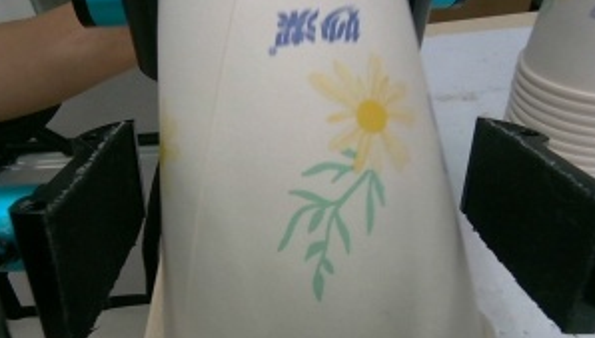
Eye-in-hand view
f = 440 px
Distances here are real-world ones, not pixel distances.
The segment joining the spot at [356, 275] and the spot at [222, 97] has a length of 0.04 metres.
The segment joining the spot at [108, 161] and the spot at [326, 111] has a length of 0.05 metres.
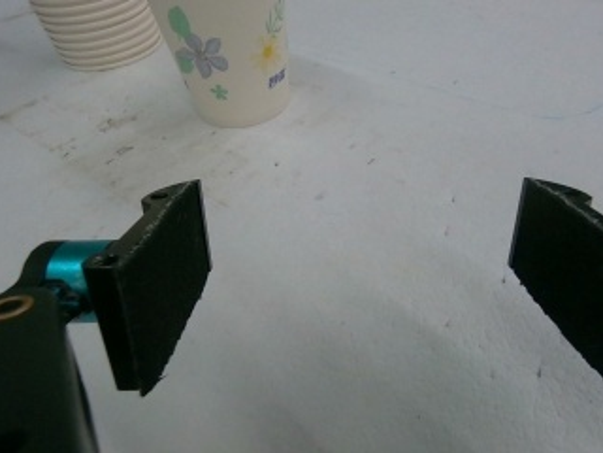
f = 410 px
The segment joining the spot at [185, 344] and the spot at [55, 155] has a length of 0.15 metres.
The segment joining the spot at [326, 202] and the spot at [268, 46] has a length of 0.08 metres.
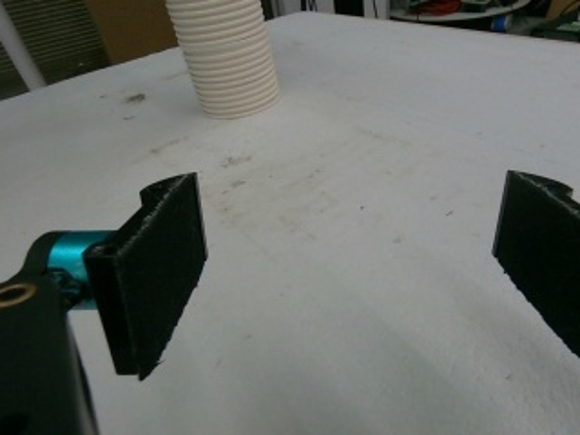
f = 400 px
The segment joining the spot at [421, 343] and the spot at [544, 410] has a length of 0.04 metres.
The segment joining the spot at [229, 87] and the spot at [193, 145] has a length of 0.06 metres.
